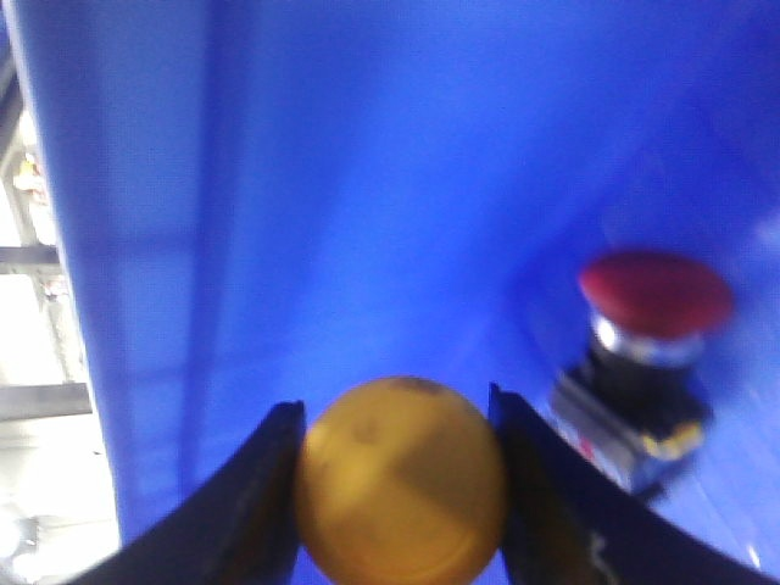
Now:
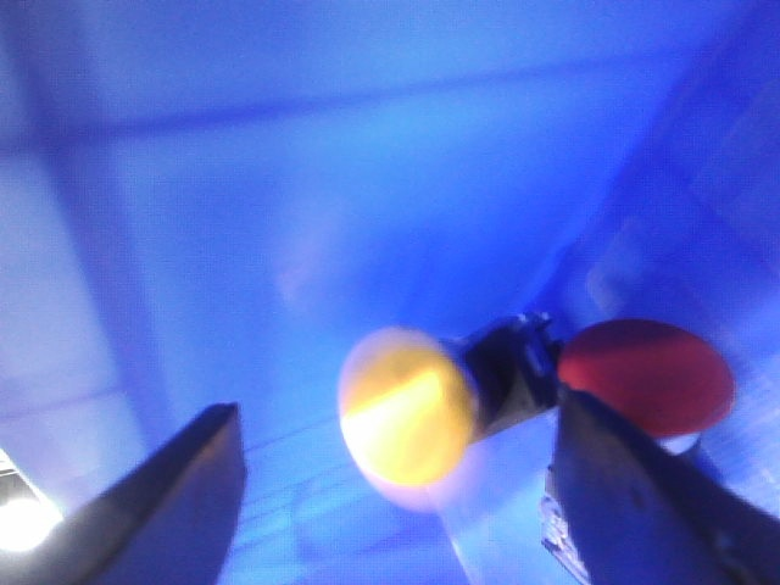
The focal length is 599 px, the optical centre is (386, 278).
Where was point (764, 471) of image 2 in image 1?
[753, 392]
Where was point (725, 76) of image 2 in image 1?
[749, 27]
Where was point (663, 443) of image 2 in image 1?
[667, 351]
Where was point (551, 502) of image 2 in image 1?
[552, 421]
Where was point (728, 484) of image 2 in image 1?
[717, 404]
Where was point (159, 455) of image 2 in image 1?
on the gripper
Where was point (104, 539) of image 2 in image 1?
on the gripper
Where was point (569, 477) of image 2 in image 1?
on the gripper
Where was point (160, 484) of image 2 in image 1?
on the gripper
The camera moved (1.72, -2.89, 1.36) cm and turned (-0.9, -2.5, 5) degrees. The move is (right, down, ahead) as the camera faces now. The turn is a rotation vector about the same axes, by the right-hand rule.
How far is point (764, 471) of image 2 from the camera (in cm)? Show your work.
In image 1: (753, 392)
Lens distortion: small
Corrected for the turn = (753, 392) rotated by (0.9, 2.5, -5) degrees = (797, 351)
Shift in y = 351 - 471 = -120 px
Pixels from centre = 351 - 278 = 73 px
Depth = (focal length × move down - pixels from centre × move ahead) / shift = (599 × (-2.89) - 73 × 1.36) / (-120) = (-1731.11 - 99.28) / (-120) = -1830.39 / (-120) = 15.3 cm
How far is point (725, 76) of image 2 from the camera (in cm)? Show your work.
In image 1: (749, 27)
Lens distortion: small
Corrected for the turn = (749, 27) rotated by (0.9, 2.5, -5) degrees = (764, -24)
Shift in y = -24 - 76 = -100 px
Pixels from centre = -24 - 278 = -302 px
Depth = (focal length × move down - pixels from centre × move ahead) / shift = (599 × (-2.89) - (-302) × 1.36) / (-100) = (-1731.11 - (-410.72)) / (-100) = -1320.39 / (-100) = 13.2 cm
